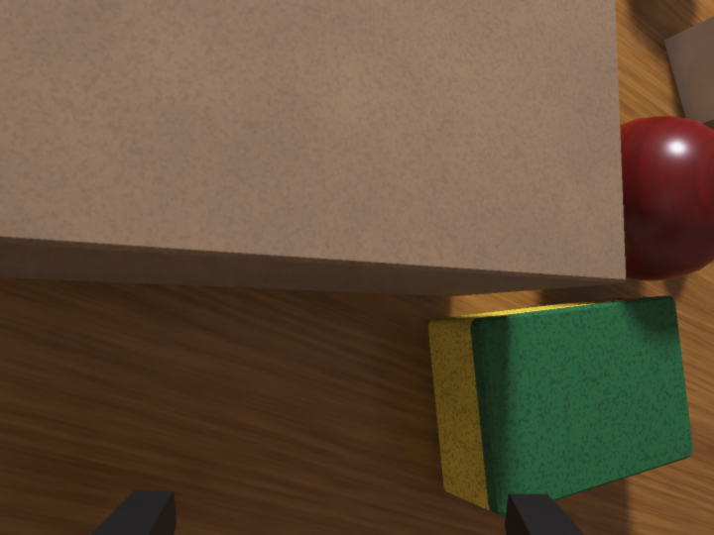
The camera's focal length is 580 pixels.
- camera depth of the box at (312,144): 10.0 cm
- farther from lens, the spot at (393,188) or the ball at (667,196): The ball at (667,196)
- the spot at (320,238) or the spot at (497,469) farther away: The spot at (497,469)
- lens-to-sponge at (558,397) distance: 17.3 cm
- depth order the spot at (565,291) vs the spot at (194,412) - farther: The spot at (565,291)
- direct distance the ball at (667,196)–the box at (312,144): 12.6 cm
